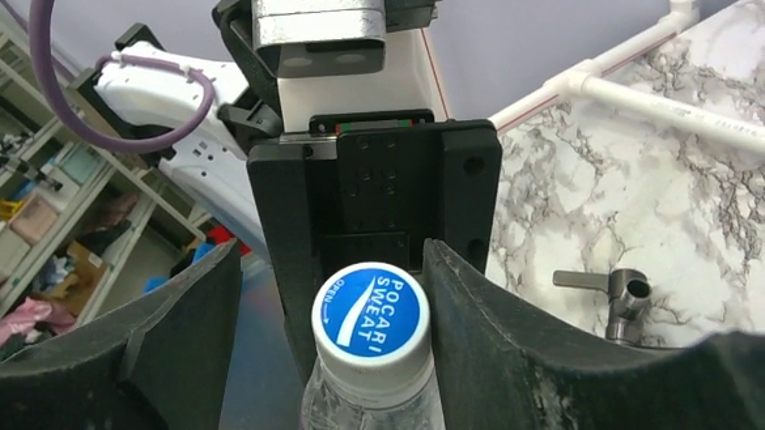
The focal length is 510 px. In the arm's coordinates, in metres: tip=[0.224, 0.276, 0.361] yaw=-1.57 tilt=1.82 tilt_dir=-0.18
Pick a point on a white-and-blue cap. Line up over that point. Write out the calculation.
White-and-blue cap: at (370, 314)
Spot straight below the gripper: below the picture
Error right in the picture ≈ 0.011 m
Error up in the picture ≈ -0.027 m, after correcting for the viewing angle (in raw pixels, the point is above the landing spot)
Picture right, in the arm's axes = (cos(yaw), sin(yaw)) = (cos(-1.57), sin(-1.57)) = (0.001, -1.000)
Picture up, in the arm's axes = (-sin(yaw), cos(yaw)) = (1.000, 0.001)
Move = error right × picture right + error up × picture up = 0.011 × (0.001, -1.000) + (-0.027) × (1.000, 0.001) = (-0.027, -0.011) m
New position = tip + move = (0.224, 0.276) + (-0.027, -0.011) = (0.197, 0.265) m
Length of the move = √((-0.027)² + (-0.011)²) = 0.029 m
Lined up before moving (within 0.02 m)? 0.029 ≥ 0.02, so no
